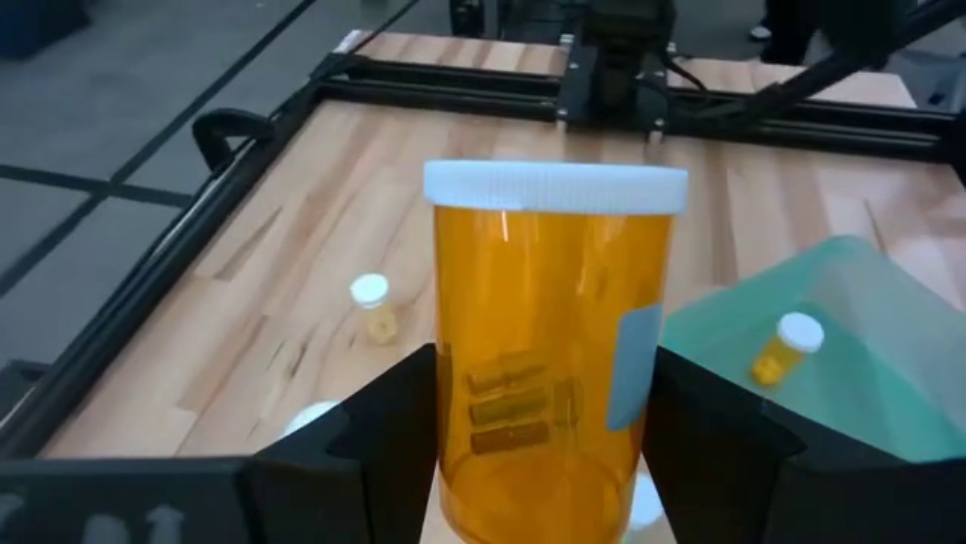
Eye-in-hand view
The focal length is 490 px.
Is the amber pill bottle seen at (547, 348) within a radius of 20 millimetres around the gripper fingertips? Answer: no
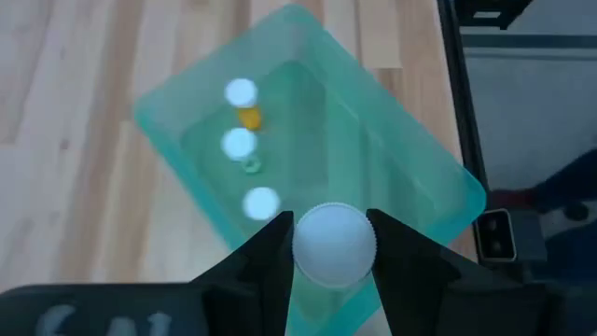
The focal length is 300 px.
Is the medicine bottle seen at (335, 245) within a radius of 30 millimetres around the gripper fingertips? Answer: yes
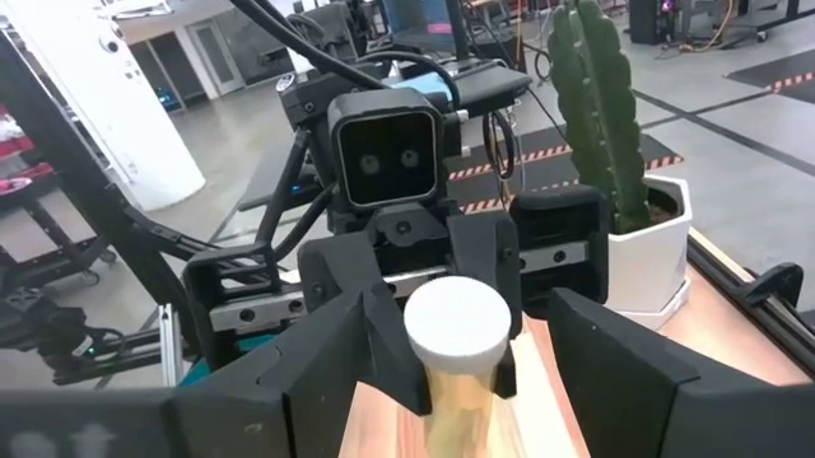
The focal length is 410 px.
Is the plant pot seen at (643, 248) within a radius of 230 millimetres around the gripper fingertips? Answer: no
